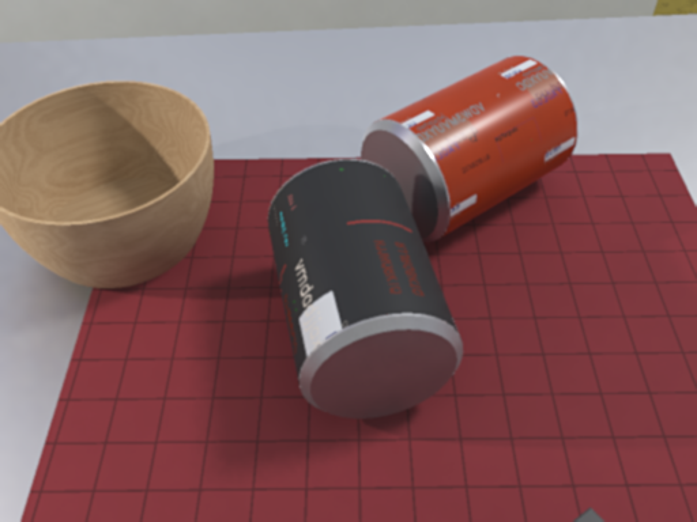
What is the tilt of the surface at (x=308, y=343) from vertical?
Approximately 32°
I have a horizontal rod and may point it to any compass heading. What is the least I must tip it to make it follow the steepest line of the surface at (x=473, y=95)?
Approximately 0°
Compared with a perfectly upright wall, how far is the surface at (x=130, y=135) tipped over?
Approximately 14°
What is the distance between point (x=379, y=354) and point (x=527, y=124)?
Approximately 17.0 centimetres
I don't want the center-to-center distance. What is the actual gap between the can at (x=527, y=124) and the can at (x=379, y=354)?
Approximately 0.7 centimetres
